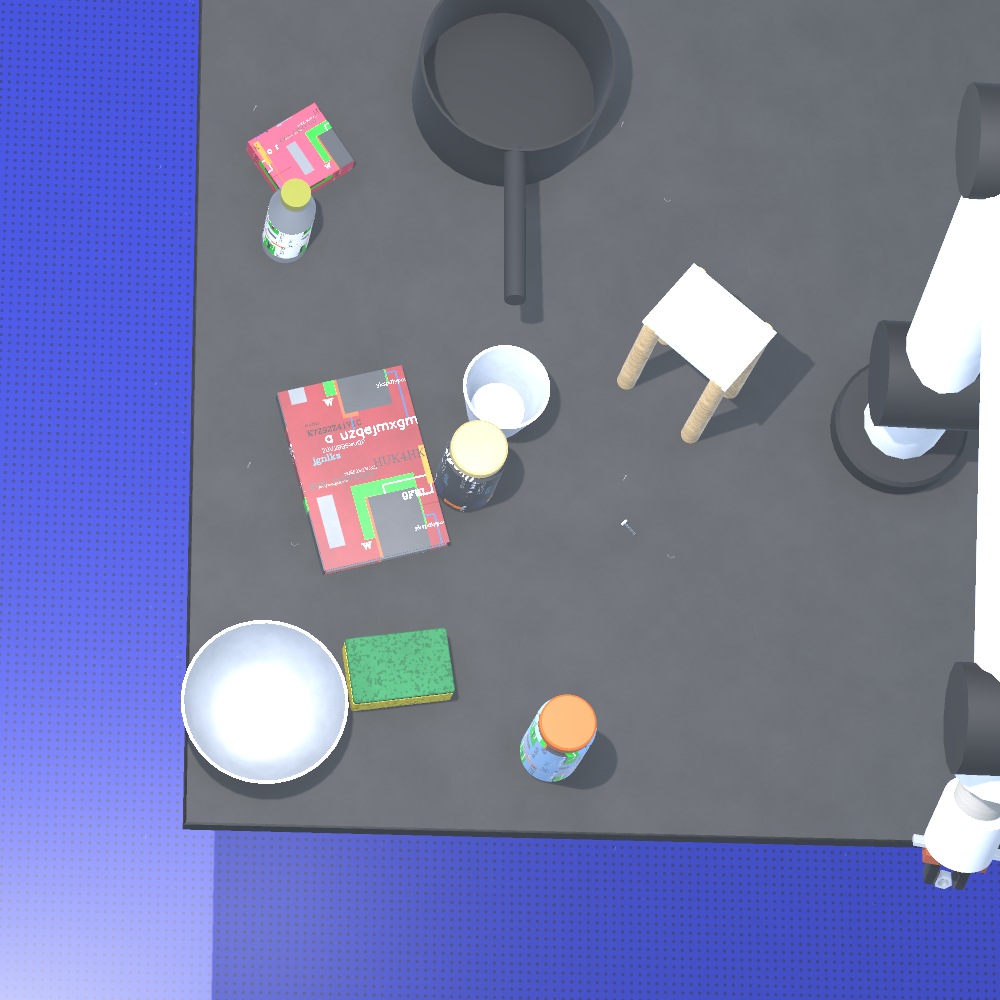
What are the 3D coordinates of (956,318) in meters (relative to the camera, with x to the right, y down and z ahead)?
(0.435, -0.173, 4.260)

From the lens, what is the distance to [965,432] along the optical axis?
457.9cm

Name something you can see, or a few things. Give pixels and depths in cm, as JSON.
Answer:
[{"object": "book", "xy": [362, 470], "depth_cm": 450.5}, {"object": "jar", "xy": [558, 738], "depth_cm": 433.0}]

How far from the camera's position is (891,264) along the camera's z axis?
15.273 feet

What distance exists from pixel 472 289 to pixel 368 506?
0.264m

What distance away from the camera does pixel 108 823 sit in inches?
208.84

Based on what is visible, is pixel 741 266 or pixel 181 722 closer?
pixel 741 266

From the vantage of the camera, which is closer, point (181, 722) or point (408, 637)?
point (408, 637)

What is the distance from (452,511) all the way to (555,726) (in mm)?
301

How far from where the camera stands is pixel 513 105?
4.647 meters

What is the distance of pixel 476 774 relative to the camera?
4.454 metres

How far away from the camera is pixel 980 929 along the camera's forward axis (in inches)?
212.61

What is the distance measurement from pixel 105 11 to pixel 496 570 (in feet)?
4.453

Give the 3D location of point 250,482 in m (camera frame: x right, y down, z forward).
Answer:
(-0.251, -0.018, 4.506)

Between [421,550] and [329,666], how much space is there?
0.560 ft

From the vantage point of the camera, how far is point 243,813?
4414 mm

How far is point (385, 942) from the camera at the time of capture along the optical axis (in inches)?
208.93
